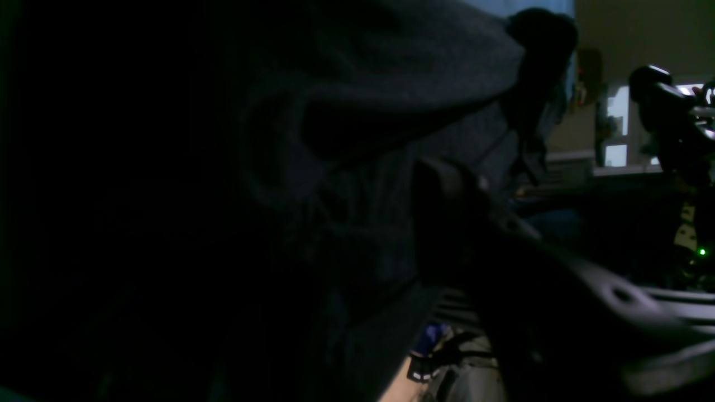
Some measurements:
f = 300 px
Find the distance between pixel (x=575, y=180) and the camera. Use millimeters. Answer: Roughly 843 millimeters from the viewpoint.
